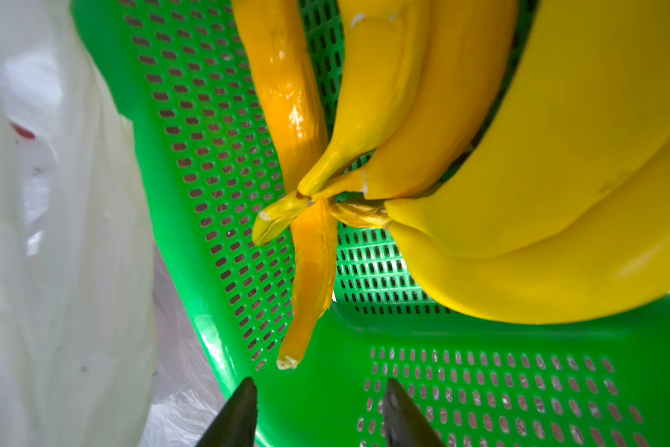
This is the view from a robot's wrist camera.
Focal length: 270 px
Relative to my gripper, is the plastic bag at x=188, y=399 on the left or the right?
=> left
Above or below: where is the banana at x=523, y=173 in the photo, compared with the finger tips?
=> above
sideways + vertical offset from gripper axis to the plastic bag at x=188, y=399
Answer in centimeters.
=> 18.5 left and 27.0 down
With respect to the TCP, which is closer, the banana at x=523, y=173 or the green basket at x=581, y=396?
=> banana
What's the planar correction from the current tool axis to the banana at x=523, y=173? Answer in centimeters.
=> 6.0 right and 6.9 up
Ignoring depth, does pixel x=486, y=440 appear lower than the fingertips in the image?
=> yes
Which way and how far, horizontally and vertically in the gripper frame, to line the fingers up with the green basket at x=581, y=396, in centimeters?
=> 13.6 right and 4.1 down
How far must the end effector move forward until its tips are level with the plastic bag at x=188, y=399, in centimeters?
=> 17.6
